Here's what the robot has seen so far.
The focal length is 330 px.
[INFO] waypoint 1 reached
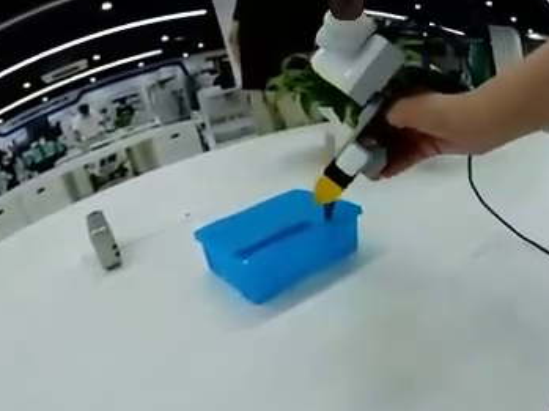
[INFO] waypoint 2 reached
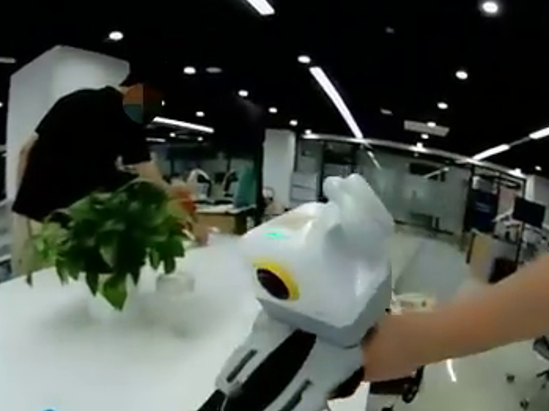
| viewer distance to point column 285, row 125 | 623 centimeters. |
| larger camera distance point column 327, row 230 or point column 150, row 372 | Point column 150, row 372. |
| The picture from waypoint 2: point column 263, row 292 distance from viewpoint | 18 centimeters. |
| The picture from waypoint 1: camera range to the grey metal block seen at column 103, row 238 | 43 centimeters. |
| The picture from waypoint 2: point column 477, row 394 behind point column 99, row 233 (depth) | 106 centimeters. |
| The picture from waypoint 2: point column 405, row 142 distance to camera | 590 centimeters. |
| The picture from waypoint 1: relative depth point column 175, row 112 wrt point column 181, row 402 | 303 centimeters. |
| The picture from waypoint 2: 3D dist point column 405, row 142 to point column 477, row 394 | 498 centimeters. |
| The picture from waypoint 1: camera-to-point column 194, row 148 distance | 274 centimeters. |
